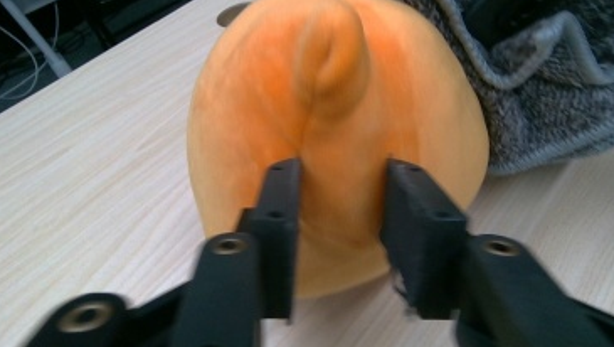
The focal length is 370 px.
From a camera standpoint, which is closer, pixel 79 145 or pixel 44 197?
pixel 44 197

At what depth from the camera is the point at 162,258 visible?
21.2 centimetres

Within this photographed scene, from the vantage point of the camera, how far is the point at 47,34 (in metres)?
1.62

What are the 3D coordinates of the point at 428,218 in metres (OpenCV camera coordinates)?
(0.025, 0.009, 0.074)

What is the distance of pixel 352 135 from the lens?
4.01 inches

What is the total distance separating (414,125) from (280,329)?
0.12m

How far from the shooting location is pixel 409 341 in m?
0.16

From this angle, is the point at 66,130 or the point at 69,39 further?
the point at 69,39

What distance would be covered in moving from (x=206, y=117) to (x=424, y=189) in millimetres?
77

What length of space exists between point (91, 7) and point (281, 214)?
133.3cm

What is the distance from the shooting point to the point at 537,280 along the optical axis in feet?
0.20

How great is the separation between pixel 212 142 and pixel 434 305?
85 millimetres

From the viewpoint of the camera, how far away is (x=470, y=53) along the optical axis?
0.14 metres

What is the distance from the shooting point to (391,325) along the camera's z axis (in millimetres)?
167

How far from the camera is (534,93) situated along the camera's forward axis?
148 millimetres

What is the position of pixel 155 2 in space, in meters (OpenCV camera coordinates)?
(-0.693, -0.781, 1.668)

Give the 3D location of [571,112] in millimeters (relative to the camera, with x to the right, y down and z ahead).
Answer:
(107, -25, 145)

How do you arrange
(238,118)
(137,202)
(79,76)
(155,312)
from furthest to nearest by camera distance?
(79,76) → (137,202) → (238,118) → (155,312)

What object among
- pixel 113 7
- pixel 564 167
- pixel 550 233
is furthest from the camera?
pixel 113 7

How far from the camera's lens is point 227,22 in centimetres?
37.6

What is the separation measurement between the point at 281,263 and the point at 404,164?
44mm

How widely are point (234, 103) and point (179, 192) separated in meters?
0.14

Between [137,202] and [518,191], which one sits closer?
[518,191]
